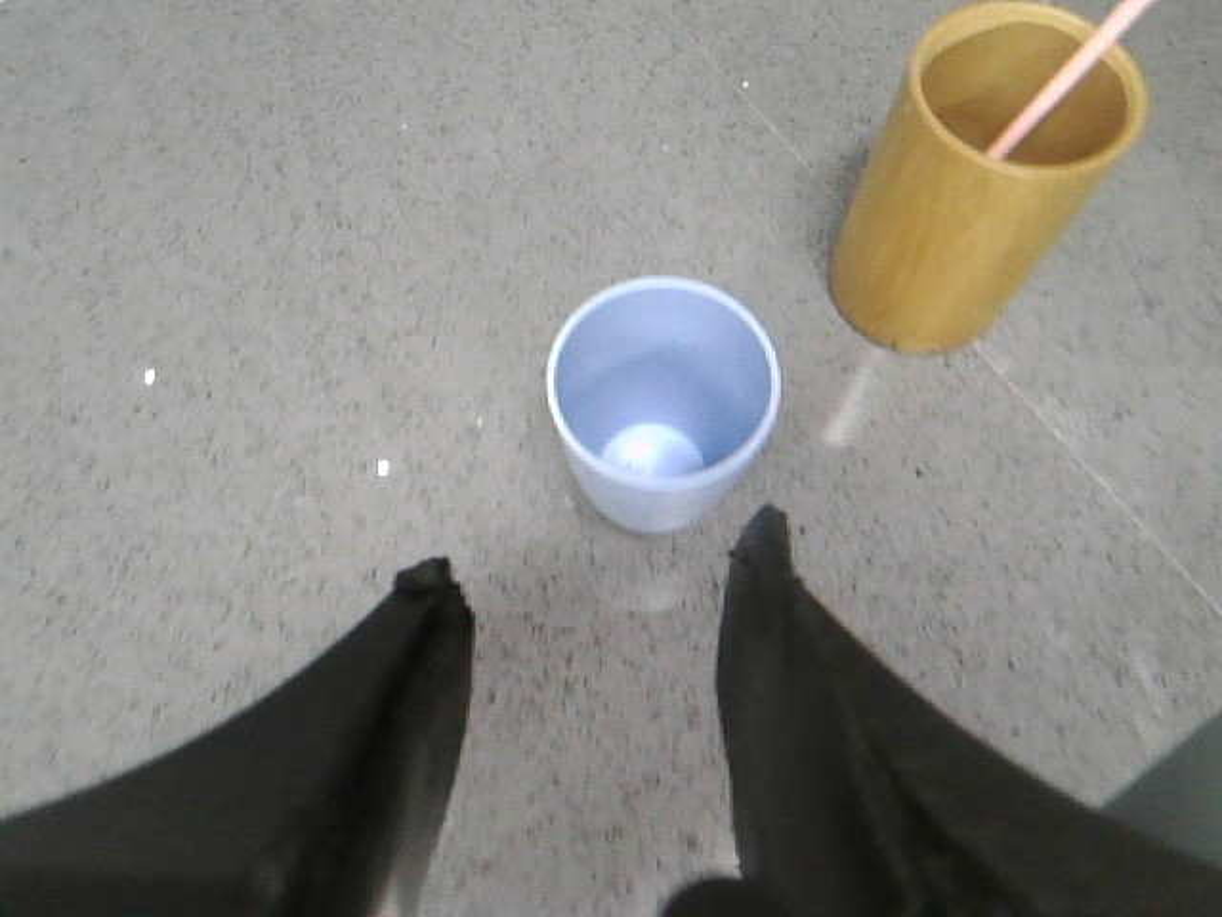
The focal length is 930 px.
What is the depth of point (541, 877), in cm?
35.0
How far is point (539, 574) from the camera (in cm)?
39.5
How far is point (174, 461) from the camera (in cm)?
41.6
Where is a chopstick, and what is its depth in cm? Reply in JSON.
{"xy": [1070, 79], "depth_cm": 34.1}
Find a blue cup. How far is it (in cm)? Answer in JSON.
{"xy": [665, 402], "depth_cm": 40.0}
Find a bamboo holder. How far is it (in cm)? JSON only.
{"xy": [984, 182], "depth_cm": 32.1}
